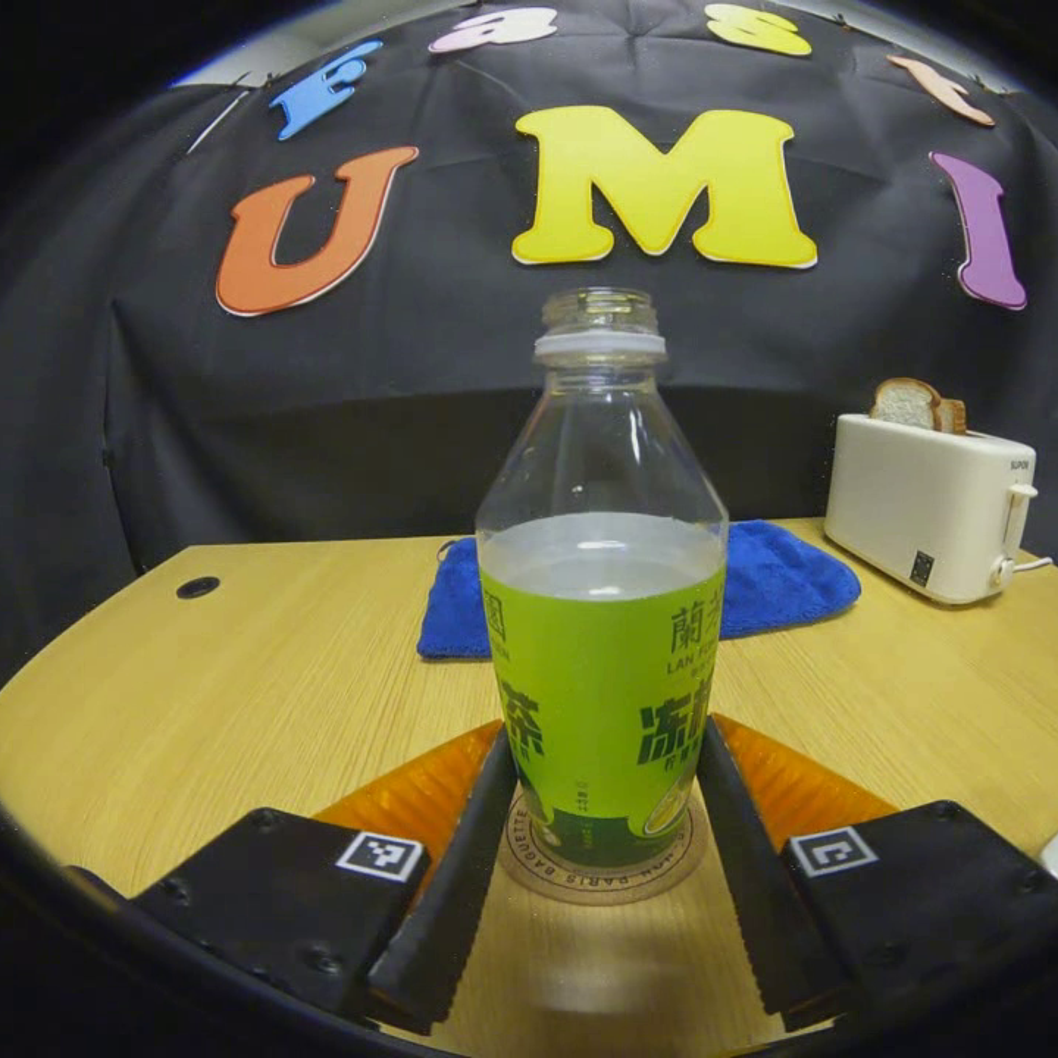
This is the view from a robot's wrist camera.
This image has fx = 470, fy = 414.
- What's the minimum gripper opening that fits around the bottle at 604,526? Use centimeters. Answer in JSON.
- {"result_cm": 5.0}
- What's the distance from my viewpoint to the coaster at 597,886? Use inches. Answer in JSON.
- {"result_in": 4.8}
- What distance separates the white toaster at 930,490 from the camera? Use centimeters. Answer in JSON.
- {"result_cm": 30.8}
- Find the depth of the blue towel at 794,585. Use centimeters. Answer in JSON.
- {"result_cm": 33.6}
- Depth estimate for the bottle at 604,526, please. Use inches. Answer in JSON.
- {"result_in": 3.4}
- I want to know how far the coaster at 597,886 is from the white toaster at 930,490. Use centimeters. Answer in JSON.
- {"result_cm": 37.4}
